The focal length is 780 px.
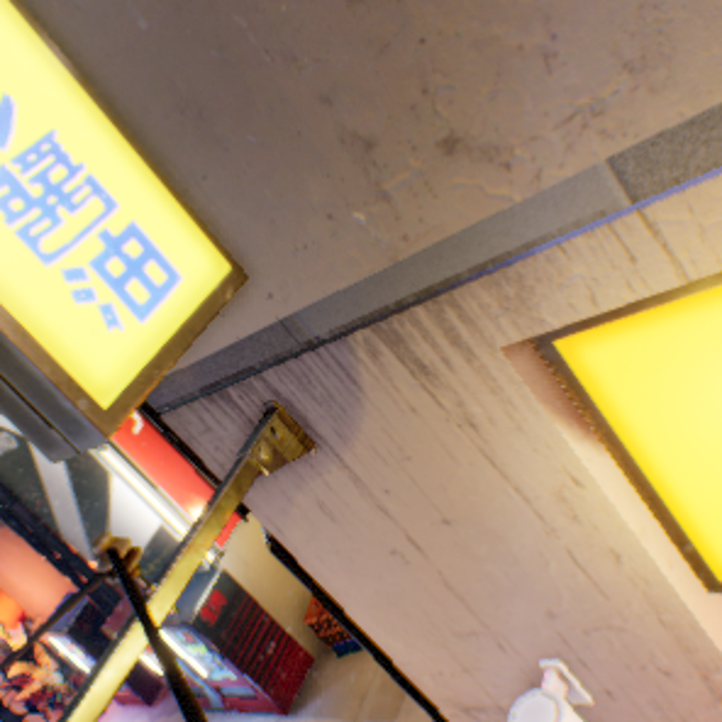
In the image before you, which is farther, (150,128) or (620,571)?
(620,571)

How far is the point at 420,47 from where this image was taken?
2.12m

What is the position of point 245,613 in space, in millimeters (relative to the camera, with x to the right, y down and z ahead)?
(-1616, 3459, 10459)

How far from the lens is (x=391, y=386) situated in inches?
117

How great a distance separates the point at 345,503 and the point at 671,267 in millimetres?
1887

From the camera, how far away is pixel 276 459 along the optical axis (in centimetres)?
322

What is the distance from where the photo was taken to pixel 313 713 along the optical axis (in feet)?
33.6

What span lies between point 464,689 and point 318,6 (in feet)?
11.7

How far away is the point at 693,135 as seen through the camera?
200 cm

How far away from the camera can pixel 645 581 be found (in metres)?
3.13

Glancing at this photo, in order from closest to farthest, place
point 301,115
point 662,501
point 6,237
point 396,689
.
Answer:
point 6,237, point 301,115, point 662,501, point 396,689

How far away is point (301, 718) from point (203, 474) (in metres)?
7.20

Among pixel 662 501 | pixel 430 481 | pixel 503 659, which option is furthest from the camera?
pixel 503 659

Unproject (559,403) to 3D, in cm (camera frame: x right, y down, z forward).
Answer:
(70, 16, 286)

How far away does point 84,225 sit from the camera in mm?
2447

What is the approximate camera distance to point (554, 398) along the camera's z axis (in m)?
2.84

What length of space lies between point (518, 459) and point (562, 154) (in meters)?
1.23

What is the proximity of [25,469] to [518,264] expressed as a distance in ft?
32.1

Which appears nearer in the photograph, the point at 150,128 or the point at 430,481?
the point at 150,128

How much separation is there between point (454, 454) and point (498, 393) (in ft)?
1.33

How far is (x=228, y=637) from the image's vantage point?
33.3 ft

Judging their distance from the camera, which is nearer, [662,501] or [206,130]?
[206,130]

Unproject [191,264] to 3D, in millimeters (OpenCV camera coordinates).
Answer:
(-606, -335, 2722)
